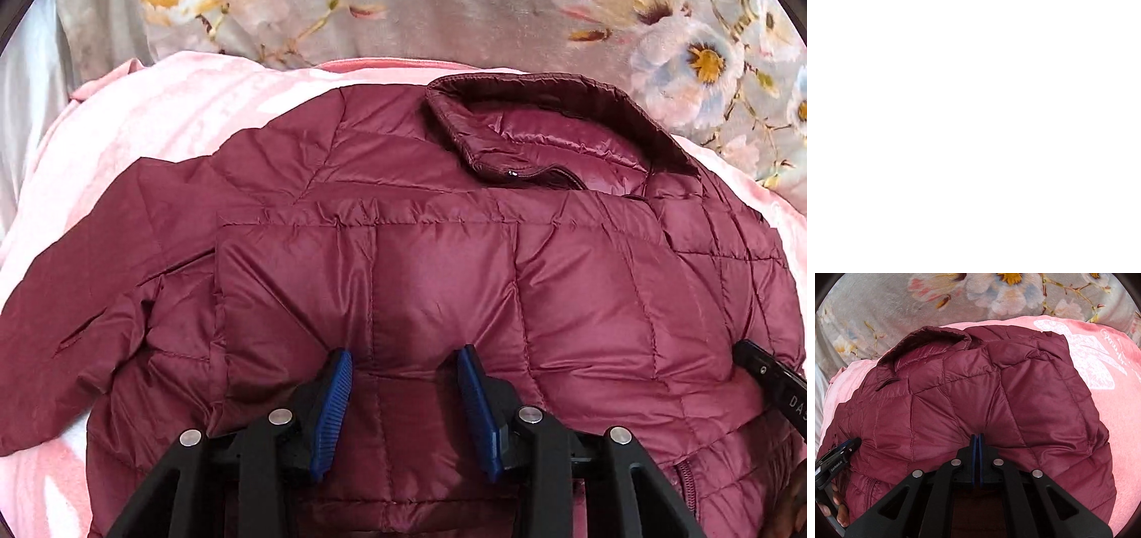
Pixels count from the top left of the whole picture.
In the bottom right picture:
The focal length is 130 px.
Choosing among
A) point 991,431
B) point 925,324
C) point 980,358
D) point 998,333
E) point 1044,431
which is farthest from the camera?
point 925,324

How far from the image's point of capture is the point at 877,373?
0.728 feet

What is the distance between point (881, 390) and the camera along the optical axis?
175 millimetres

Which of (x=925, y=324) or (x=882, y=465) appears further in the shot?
(x=925, y=324)

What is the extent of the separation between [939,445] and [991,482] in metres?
0.072

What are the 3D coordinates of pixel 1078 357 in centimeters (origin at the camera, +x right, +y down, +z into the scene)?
(18.6, -8.8, 16.2)

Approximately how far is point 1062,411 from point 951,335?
0.659 feet

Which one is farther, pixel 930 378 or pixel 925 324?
pixel 925 324

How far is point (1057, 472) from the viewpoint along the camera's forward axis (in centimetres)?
7.6

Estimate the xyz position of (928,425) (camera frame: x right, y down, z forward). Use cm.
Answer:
(-5.3, 2.2, 12.6)

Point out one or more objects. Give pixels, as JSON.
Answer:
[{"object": "pink blanket", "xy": [1120, 399]}]

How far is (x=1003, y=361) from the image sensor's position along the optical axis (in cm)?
12.9

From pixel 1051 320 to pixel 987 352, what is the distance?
0.964 ft

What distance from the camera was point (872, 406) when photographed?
0.159 metres

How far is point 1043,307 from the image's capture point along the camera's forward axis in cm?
24.9

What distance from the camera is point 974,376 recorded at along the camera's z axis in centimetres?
13.4

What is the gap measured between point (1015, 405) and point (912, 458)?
0.391ft

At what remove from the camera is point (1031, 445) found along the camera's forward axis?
94mm
